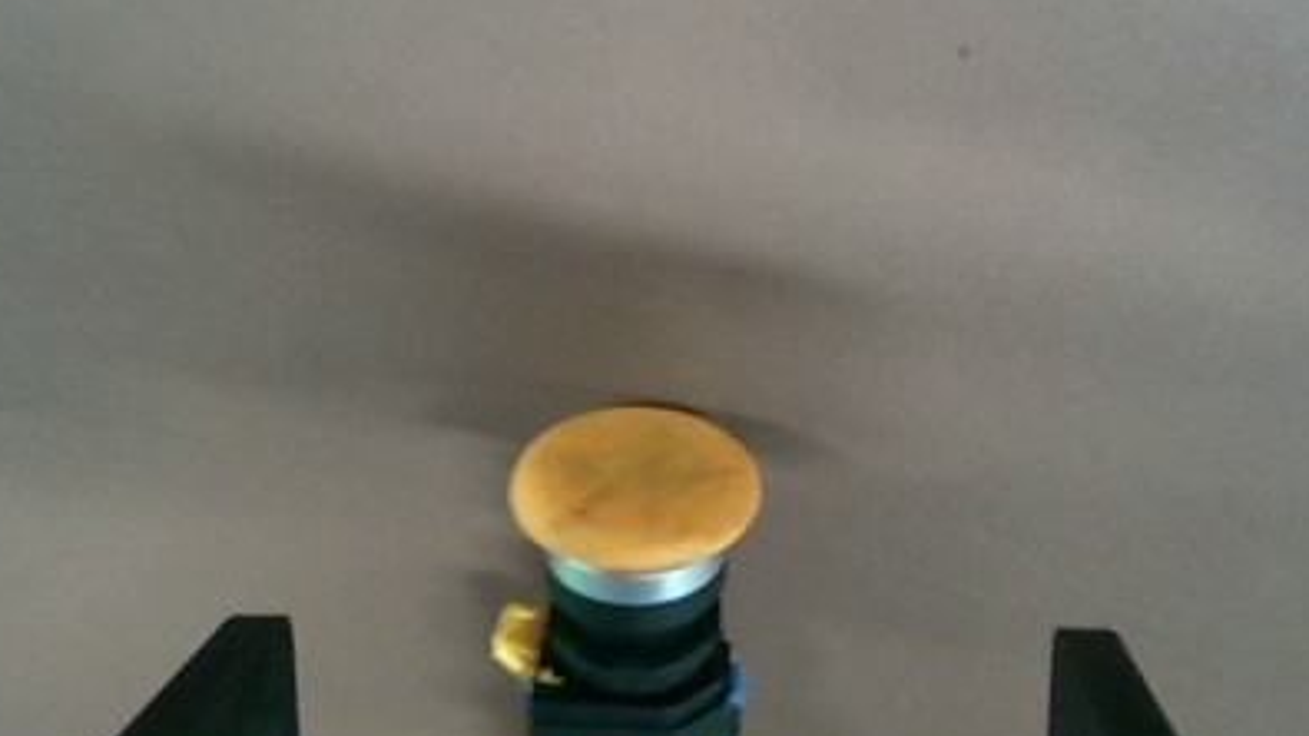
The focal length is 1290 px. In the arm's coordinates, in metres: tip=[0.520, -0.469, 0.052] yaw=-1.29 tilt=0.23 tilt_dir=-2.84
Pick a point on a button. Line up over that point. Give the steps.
Button: at (634, 644)
Going straight down, the gripper lands at: (686, 560)
Offset right in the picture ~ -0.008 m
Offset up in the picture ~ -0.018 m
Picture right, in the arm's axes = (cos(yaw), sin(yaw)) = (cos(-1.29), sin(-1.29)) = (0.277, -0.961)
Picture up, in the arm's axes = (-sin(yaw), cos(yaw)) = (0.961, 0.277)
Move = offset right * picture right + offset up * picture up = -0.008 * (0.277, -0.961) + (-0.018) * (0.961, 0.277) = (-0.020, 0.003) m
Goal = tip + move = (0.520, -0.469) + (-0.020, 0.003) = (0.500, -0.466) m
Length of the move = sqrt((-0.020)**2 + 0.003**2) = 0.02022 m
Lined up to begin with (within 0.02 m)? 0.02022 >= 0.02, so no
